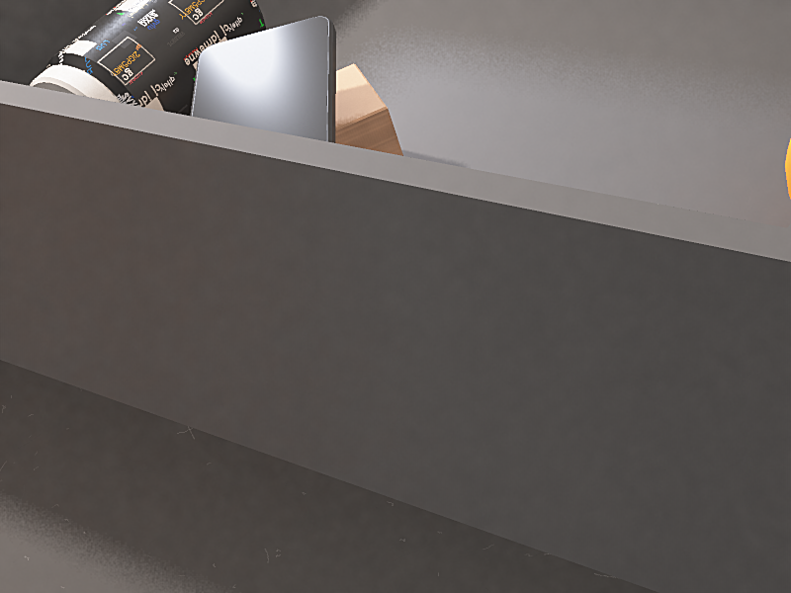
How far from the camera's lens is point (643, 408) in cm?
48.6

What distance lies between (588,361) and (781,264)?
9.2 cm

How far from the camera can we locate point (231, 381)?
2.093ft

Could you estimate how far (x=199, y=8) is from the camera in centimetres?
84.7

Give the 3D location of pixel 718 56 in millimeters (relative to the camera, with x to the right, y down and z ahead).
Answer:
(162, -121, 792)

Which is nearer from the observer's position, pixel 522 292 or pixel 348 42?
pixel 522 292

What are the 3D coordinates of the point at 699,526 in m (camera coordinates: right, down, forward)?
(0.099, 0.075, 0.510)

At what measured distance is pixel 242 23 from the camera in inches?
33.92

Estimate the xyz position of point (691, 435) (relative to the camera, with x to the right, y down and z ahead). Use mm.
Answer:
(90, 42, 481)

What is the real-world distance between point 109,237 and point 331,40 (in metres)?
0.178

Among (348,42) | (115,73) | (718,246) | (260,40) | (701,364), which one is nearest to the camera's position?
(718,246)

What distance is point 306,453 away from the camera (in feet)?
2.103

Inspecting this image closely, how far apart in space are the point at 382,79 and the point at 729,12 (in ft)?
0.620

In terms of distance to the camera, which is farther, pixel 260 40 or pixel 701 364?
pixel 260 40

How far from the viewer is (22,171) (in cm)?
62.4

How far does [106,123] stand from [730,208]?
0.941 feet

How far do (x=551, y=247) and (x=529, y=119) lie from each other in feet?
1.131

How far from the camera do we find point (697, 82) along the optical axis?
0.780 m

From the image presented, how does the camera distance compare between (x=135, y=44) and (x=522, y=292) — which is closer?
(x=522, y=292)

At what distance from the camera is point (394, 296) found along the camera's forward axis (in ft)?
1.727

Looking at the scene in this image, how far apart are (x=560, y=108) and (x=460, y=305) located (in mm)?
311

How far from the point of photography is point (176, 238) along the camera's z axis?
587 millimetres

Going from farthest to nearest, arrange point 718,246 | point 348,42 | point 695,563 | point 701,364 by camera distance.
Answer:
1. point 348,42
2. point 695,563
3. point 701,364
4. point 718,246
